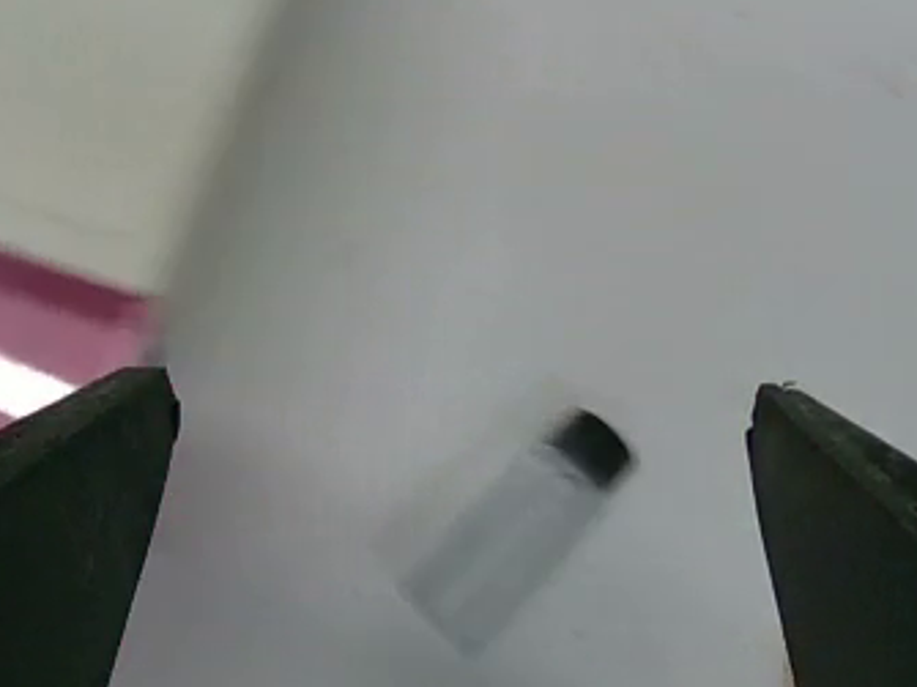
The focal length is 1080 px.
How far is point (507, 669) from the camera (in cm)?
38.7
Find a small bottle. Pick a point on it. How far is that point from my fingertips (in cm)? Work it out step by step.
Where the fingertips would meet: at (454, 404), depth: about 14.9 cm
Small bottle: at (502, 548), depth: about 39.5 cm
Ahead = object depth - fingertip depth = 39.5 - 14.9 = 24.6 cm
Right of the fingertips: about 0.8 cm
Down from the fingertips: about 8.1 cm
Straight-line distance = sqrt(ahead^2 + right^2 + down^2) = sqrt(24.6^2 + 0.8^2 + 8.1^2) = 25.9 cm
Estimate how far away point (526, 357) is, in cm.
41.4
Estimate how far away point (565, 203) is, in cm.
43.3
